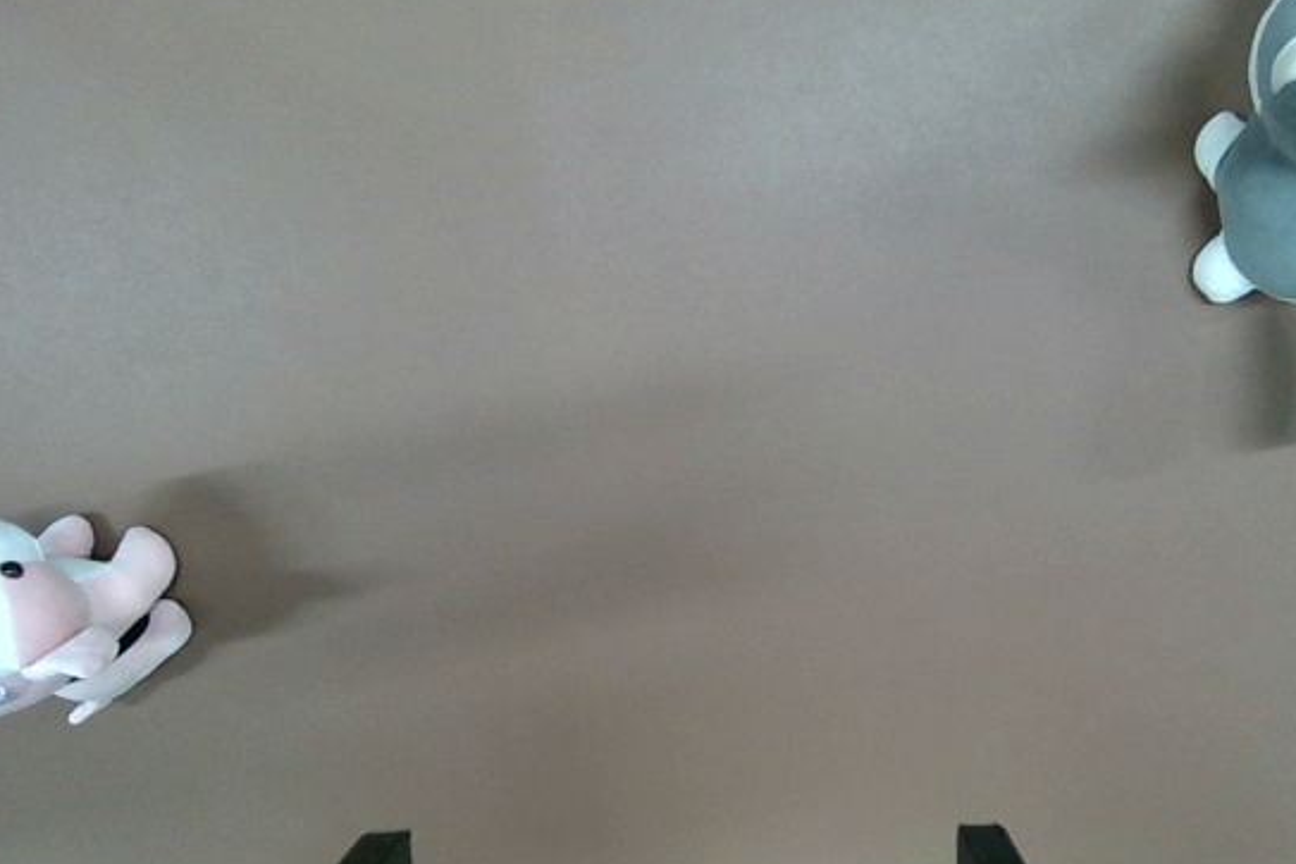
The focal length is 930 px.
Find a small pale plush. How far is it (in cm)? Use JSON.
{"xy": [60, 609], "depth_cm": 52.9}
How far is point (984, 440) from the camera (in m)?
0.613
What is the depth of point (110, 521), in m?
0.631
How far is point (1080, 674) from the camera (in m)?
0.662
